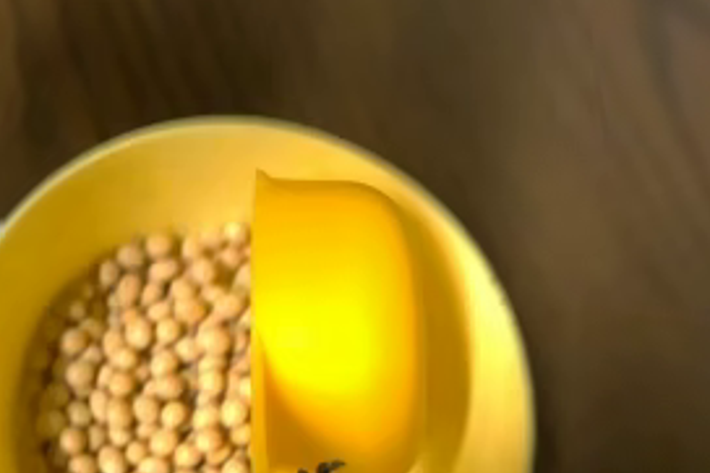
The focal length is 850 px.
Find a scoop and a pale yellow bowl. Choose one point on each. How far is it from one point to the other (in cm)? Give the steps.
Scoop: at (335, 275), depth ≈ 13.9 cm
Pale yellow bowl: at (165, 179), depth ≈ 19.6 cm
Gap in the image plane ≈ 4.0 cm
Depth gap = 19.6 − 13.9 = 5.7 cm
Total distance = √(gap in the image plane² + depth gap²) = √(4.0² + 5.7²) = 7.0 cm
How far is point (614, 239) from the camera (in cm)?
29.6
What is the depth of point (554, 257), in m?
0.29
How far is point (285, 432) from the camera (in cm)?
13.6
